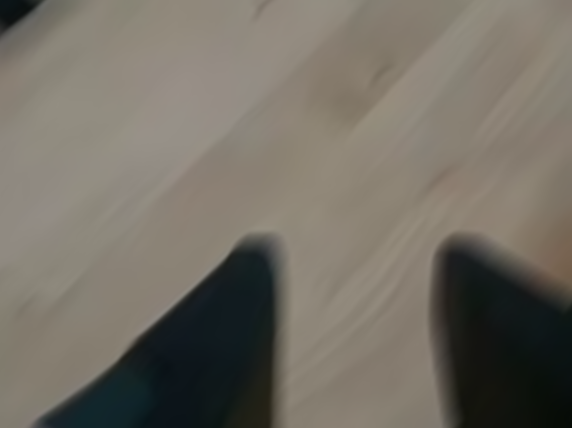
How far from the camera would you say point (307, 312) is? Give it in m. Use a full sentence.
Relative to the camera, point (307, 312) sits at a depth of 0.356 metres.

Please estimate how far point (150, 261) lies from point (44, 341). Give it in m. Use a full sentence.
The distance from point (150, 261) to point (44, 341) is 0.053 metres.

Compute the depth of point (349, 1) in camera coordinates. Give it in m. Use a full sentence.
Point (349, 1) sits 0.440 metres from the camera.

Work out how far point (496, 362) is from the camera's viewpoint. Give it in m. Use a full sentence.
Point (496, 362) is at a depth of 0.086 metres.

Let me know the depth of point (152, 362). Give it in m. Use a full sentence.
In camera coordinates, point (152, 362) has a depth of 0.074 metres.

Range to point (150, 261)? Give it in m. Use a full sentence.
Relative to the camera, point (150, 261) sits at a depth of 0.367 metres.

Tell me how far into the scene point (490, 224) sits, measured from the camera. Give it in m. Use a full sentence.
The depth of point (490, 224) is 0.375 metres.

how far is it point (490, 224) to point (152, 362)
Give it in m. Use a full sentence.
From point (490, 224) to point (152, 362) it is 0.317 metres.

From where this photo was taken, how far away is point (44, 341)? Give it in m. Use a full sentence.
Point (44, 341) is at a depth of 0.350 metres.

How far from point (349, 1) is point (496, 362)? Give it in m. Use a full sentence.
The vector from point (496, 362) to point (349, 1) has a length of 0.375 metres.

